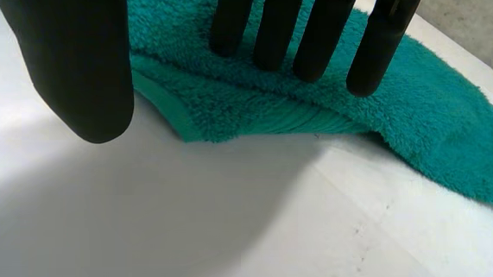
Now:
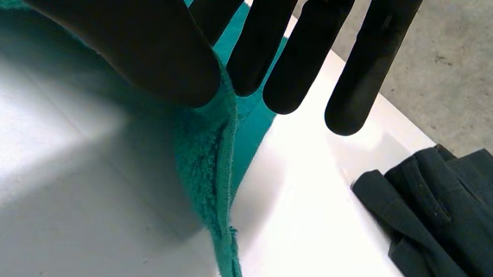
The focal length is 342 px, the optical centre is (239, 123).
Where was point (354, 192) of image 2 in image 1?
out of view
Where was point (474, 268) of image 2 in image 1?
out of view
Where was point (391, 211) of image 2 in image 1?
out of view
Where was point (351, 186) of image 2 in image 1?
out of view
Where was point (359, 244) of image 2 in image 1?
out of view
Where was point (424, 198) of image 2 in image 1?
out of view
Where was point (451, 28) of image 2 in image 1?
out of view
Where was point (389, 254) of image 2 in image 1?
out of view
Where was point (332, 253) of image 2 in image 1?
out of view
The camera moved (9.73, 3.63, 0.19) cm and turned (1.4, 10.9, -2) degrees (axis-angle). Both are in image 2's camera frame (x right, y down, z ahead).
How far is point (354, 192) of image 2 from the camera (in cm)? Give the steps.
Same point in image 1: out of view, so can't triangulate
Depth ≈ 26.1 cm
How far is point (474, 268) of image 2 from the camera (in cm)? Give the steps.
Same point in image 1: out of view, so can't triangulate
Depth ≈ 21.1 cm
